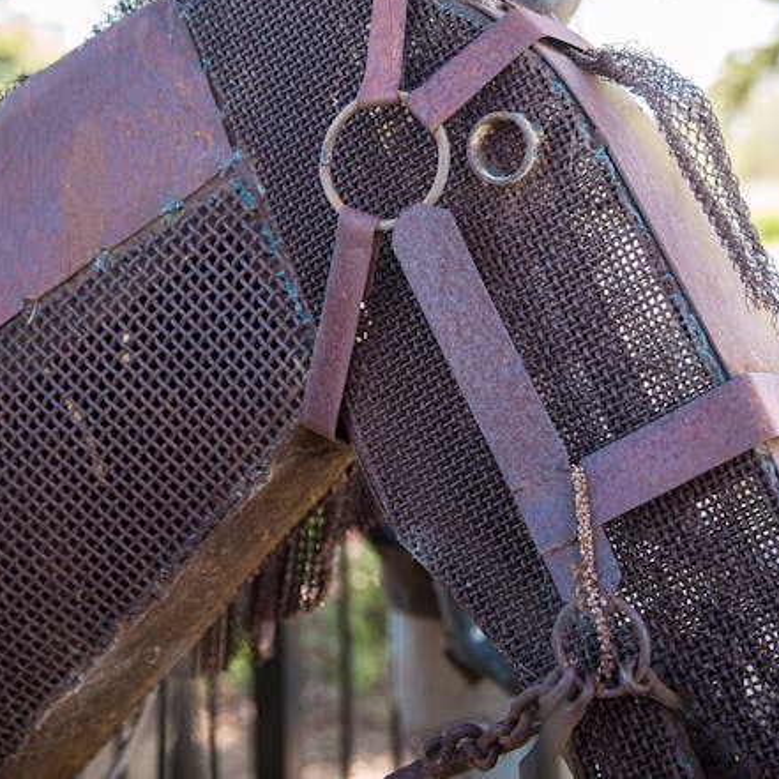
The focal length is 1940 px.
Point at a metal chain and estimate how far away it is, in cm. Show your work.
Pixel: (589, 576)
Edges: (573, 463), (606, 677)
Apparent size = √((606 - 573)² + (677 - 463)²) = 217 px
Actual size ≈ 12.5 cm
Depth = focal length × actual size / apparent size = 1940 × 12.5 / 217 = 111.8 cm
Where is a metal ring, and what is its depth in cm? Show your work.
Pixel: (332, 145)
Edges: (320, 149), (451, 168)
Apparent size = √((451 - 320)² + (168 - 149)²) = 132 px
Actual size ≈ 8.0 cm
Depth = focal length × actual size / apparent size = 1940 × 8.0 / 132 = 117.6 cm
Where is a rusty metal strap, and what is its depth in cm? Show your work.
Pixel: (495, 389)
Edges: (410, 209), (608, 590)
Apparent size = √((608 - 410)² + (590 - 209)²) = 429 px
Actual size ≈ 25.5 cm
Depth = focal length × actual size / apparent size = 1940 × 25.5 / 429 = 115.3 cm
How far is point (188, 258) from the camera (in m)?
1.234
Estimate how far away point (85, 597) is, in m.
1.263
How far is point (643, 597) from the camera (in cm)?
112.4
